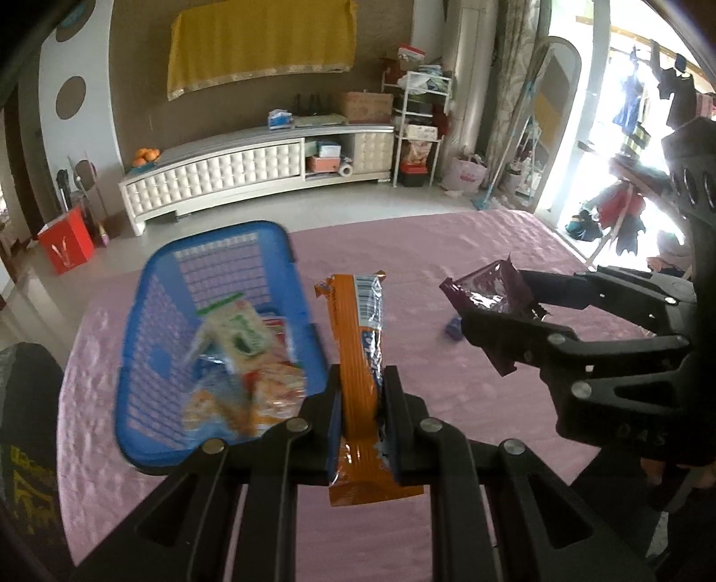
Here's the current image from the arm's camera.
- lens-to-surface at x=565, y=162 distance: 4.1 ft
- depth reading for the surface at x=553, y=144: 4.0 ft
- the surface at x=399, y=176 z-depth: 5.5 ft
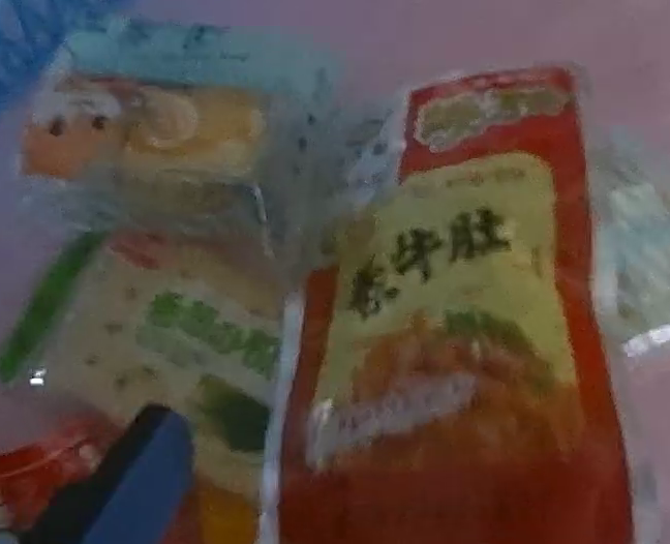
- lens-to-surface at x=138, y=472 distance: 0.3 ft
- depth reading for the surface at x=20, y=421: 0.6 ft
- the surface at x=12, y=59 z-depth: 0.7 ft
